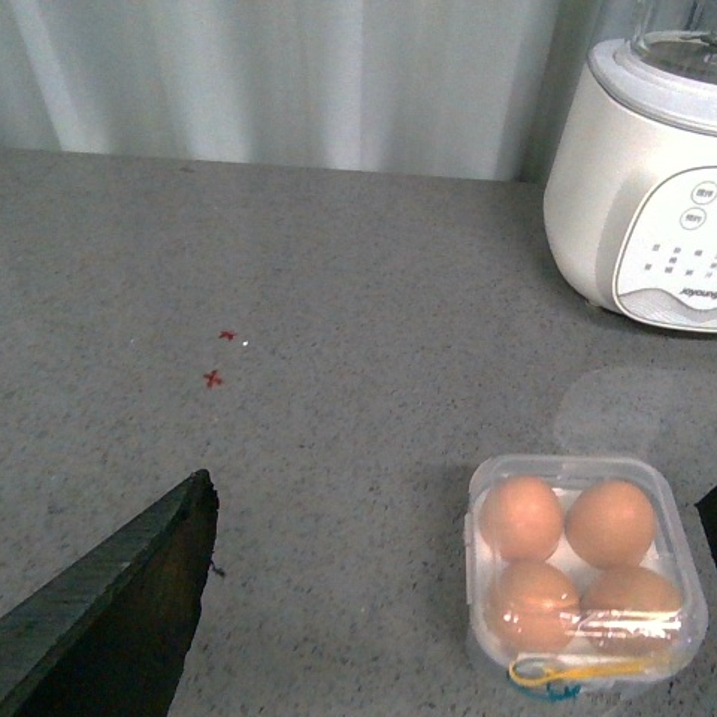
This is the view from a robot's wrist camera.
Horizontally, the egg @ (610, 522) is offset from the gripper to the right.
From where the picture was taken, the egg @ (610, 522) is about 11.3 in away.
